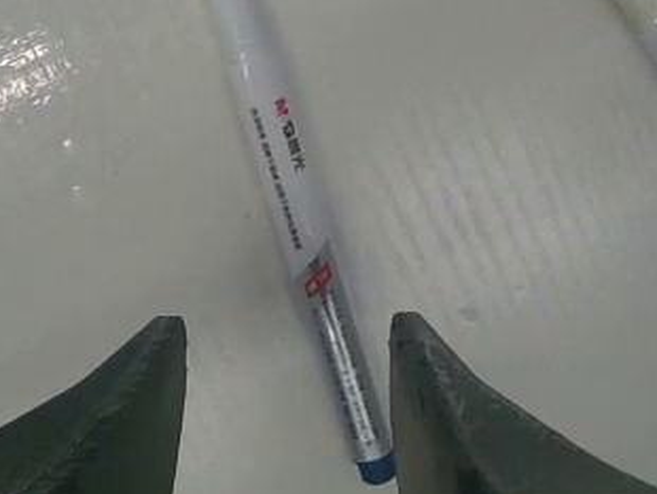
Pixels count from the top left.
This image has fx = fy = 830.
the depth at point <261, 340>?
18.5 cm
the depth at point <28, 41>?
16.1 cm
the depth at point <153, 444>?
11.1 cm
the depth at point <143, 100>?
16.6 cm
